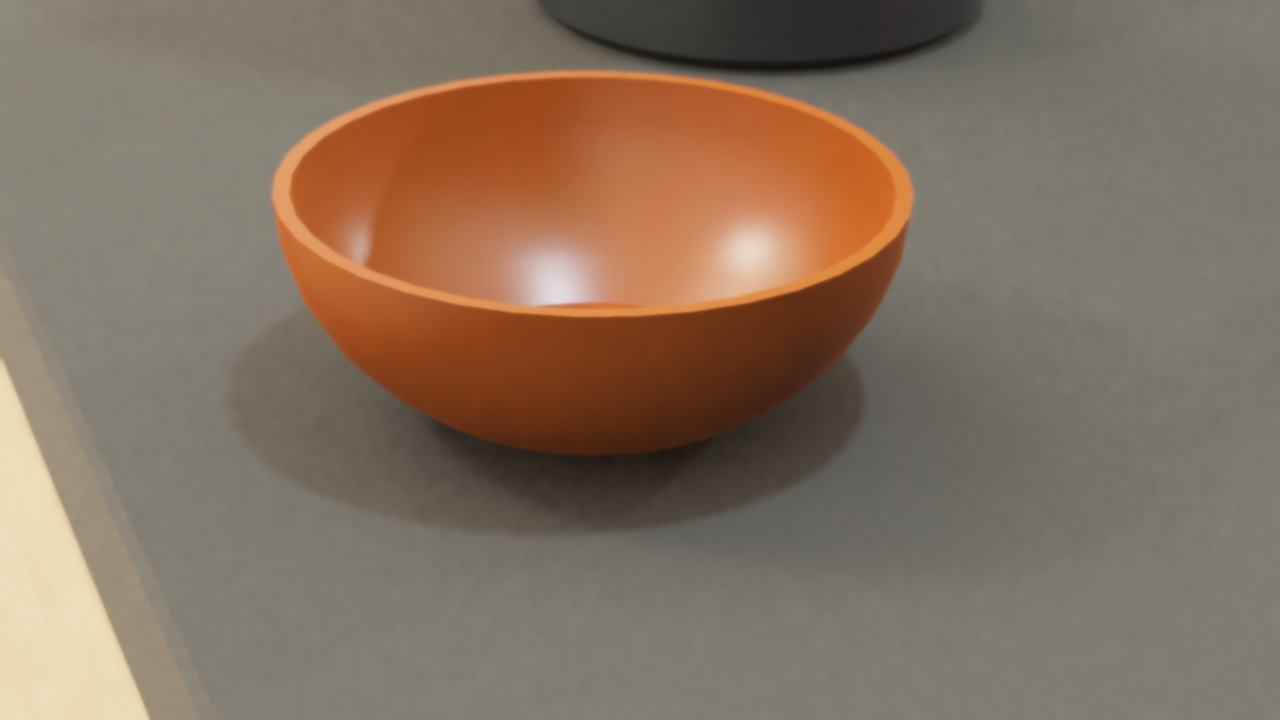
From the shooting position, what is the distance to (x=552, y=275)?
2.221ft

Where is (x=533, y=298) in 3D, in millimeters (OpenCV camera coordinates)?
(-20, -12, 674)

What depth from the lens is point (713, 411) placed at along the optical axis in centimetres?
60.1

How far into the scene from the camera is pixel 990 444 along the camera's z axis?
0.632 m

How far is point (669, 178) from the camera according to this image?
0.681m

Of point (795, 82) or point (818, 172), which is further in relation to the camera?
point (795, 82)

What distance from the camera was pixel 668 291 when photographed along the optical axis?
67.4 cm

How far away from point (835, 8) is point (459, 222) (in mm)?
153

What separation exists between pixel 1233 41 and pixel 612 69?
0.148 metres

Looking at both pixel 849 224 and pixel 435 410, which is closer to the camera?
pixel 435 410

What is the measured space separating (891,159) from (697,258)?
0.051 meters

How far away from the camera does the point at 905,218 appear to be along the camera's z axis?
618 mm

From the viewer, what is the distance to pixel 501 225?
67.8 centimetres

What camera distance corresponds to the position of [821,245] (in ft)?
2.164

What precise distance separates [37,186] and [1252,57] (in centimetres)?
28.2

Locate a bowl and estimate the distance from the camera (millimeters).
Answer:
(592, 237), 681 millimeters

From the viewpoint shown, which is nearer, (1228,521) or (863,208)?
(1228,521)

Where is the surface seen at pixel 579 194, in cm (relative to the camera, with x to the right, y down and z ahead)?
(-1.2, -3.2, 68.3)
